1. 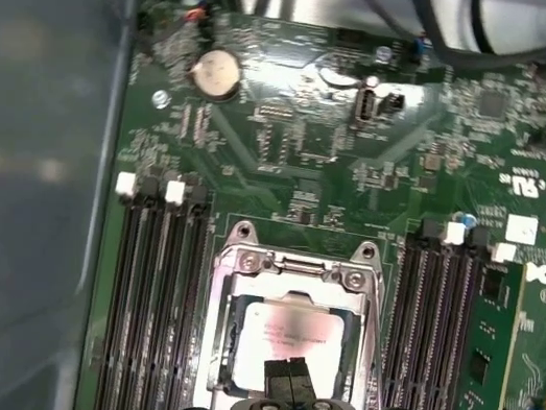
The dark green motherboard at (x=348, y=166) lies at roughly 185 millimetres from the camera.
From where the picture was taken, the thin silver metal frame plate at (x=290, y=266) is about 179 millimetres away.
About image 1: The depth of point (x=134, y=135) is 184 millimetres.
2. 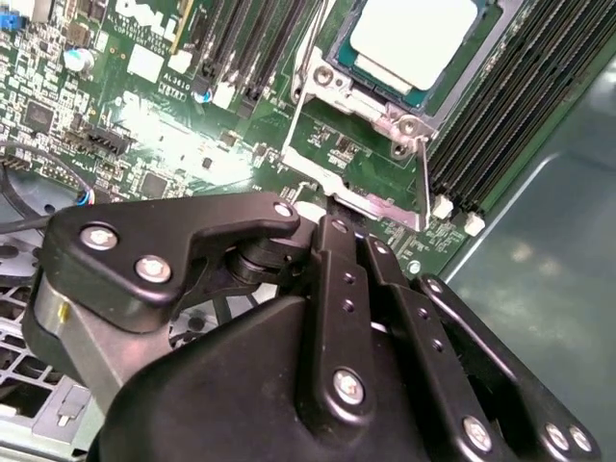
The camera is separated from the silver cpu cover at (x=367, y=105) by 175 millimetres.
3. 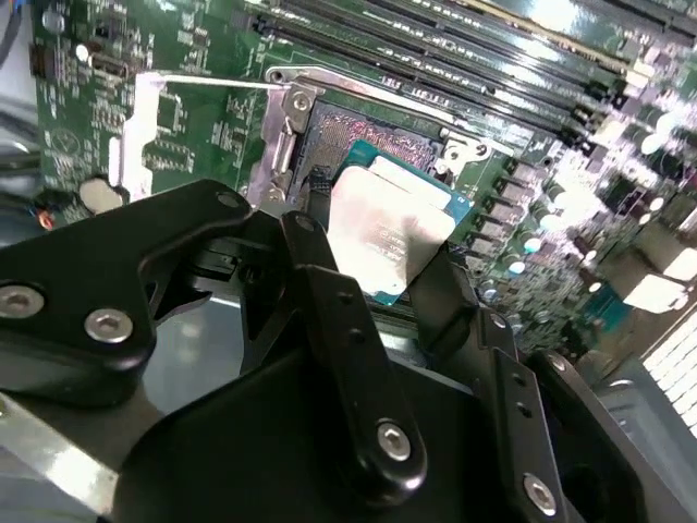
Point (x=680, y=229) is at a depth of 198 millimetres.
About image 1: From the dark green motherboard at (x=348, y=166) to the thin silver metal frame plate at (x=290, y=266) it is 51 millimetres.
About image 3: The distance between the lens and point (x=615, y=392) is 218 millimetres.
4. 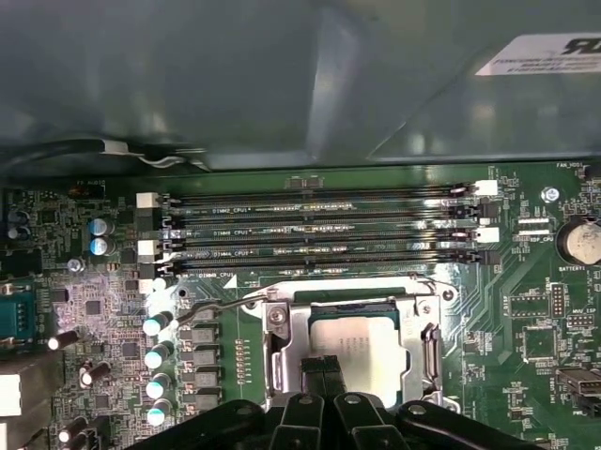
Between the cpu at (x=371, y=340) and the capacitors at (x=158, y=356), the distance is 97 millimetres.
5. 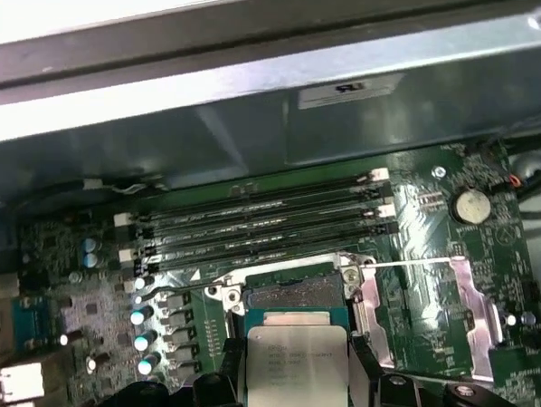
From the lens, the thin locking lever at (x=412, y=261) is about 212 millimetres away.
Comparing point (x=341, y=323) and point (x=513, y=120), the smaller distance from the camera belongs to point (x=341, y=323).
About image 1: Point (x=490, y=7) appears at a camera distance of 200 millimetres.
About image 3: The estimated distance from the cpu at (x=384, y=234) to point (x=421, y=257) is 16 millimetres.
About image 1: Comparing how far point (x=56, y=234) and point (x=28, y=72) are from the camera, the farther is point (x=56, y=234).
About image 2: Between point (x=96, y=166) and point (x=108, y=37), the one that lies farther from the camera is point (x=96, y=166).
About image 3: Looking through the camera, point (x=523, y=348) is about 264 millimetres away.
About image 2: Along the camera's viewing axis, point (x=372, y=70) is 166 millimetres out.
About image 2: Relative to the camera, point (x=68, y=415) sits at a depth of 163 millimetres.
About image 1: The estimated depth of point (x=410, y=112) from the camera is 186 millimetres.
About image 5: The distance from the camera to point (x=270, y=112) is 115 millimetres.
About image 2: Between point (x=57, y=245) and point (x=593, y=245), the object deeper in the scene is point (x=593, y=245).
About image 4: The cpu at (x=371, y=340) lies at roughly 170 millimetres from the camera.
